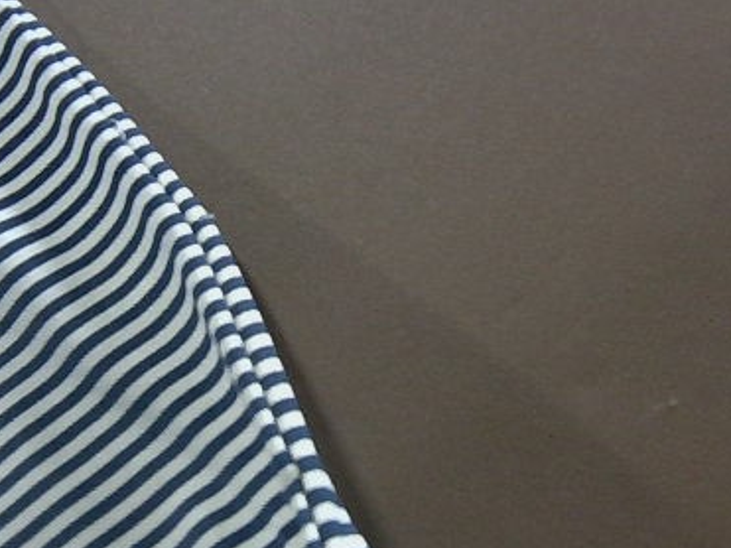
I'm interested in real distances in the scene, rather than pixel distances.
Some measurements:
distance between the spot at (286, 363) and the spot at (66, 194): 2.8 inches
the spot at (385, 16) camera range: 8.7 inches
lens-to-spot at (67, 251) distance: 8.8 inches
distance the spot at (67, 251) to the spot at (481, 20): 4.5 inches
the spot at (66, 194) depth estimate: 8.9 inches
